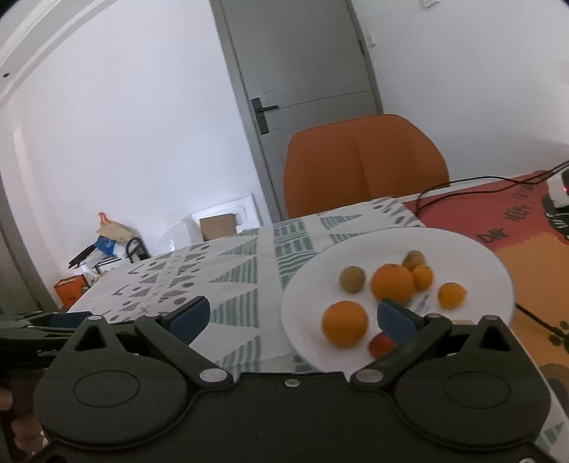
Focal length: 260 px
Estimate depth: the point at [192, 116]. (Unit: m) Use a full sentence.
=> The point at [192, 116] sits 1.504 m from the camera.
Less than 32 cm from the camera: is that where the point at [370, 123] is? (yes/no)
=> No
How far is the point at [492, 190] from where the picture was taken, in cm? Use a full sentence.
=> The distance from the camera to the point at [492, 190] is 40.7 cm.
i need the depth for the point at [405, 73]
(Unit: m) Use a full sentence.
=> The point at [405, 73] appears at a camera distance of 1.068 m.
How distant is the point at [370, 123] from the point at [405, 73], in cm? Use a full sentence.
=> Going straight from the point at [405, 73] to the point at [370, 123] covers 67.3 cm.
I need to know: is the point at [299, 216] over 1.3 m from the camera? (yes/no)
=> No
